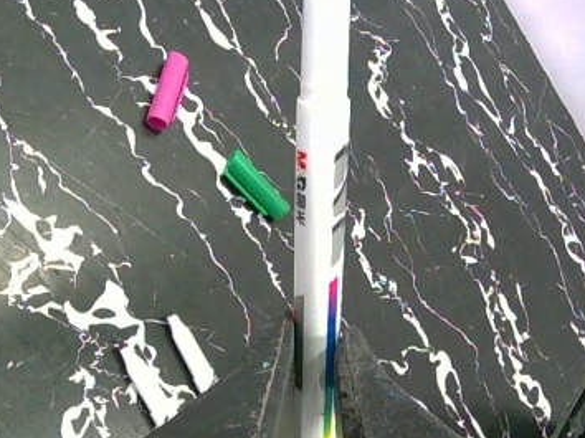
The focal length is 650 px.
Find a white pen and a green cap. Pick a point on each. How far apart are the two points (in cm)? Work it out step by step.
White pen: pixel (324, 19), depth ~ 10.6 cm
Green cap: pixel (243, 176), depth ~ 33.4 cm
Gap in the image plane ~ 4.1 cm
Depth gap = 33.4 - 10.6 = 22.8 cm
Straight-line distance = sqrt(gap in the image plane**2 + depth gap**2) = sqrt(4.1**2 + 22.8**2) = 23.2 cm
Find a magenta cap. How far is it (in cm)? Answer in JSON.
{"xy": [174, 73], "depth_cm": 32.3}
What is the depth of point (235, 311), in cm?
31.7
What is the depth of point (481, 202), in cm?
47.9
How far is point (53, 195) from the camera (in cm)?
27.7
